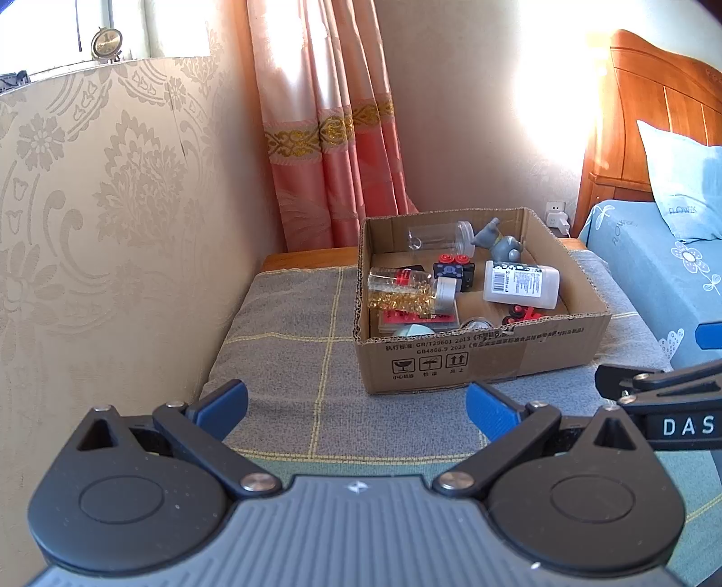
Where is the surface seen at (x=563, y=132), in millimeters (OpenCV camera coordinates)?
(738, -616, 922)

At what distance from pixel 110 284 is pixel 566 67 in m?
1.34

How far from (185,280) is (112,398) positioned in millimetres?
169

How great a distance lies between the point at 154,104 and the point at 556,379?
0.52 metres

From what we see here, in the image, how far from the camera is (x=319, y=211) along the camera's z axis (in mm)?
592

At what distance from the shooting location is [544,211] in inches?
44.20

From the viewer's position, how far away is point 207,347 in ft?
1.28

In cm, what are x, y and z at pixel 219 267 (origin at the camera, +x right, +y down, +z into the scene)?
(-18.9, -5.0, 43.0)

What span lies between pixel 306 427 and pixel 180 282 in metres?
0.21

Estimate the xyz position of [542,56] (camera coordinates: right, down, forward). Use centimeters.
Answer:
(61.7, -82.7, 76.5)

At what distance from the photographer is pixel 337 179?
0.56 meters

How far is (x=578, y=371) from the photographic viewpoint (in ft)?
0.98

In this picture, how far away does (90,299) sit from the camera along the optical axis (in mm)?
210

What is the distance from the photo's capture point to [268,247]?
60.0 centimetres

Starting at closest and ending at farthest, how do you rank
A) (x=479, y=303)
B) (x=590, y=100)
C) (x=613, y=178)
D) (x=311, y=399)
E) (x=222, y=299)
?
(x=311, y=399), (x=479, y=303), (x=222, y=299), (x=590, y=100), (x=613, y=178)

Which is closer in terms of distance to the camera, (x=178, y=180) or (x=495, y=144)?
(x=178, y=180)

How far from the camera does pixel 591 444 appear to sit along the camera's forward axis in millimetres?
64

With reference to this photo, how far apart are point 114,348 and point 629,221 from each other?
118.1 centimetres

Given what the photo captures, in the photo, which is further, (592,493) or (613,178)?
(613,178)

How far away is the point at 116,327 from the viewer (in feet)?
0.79

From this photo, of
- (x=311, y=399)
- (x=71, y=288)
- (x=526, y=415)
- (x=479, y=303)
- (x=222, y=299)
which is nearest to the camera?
(x=526, y=415)

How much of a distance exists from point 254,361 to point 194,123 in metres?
0.31

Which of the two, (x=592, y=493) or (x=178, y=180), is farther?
(x=178, y=180)
